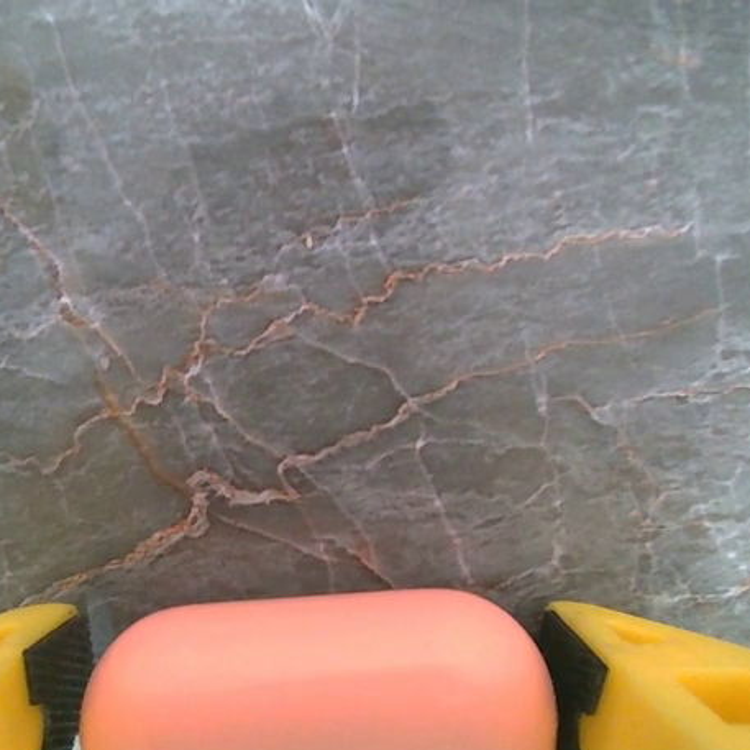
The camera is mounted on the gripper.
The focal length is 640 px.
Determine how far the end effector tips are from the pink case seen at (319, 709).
About 21 mm.
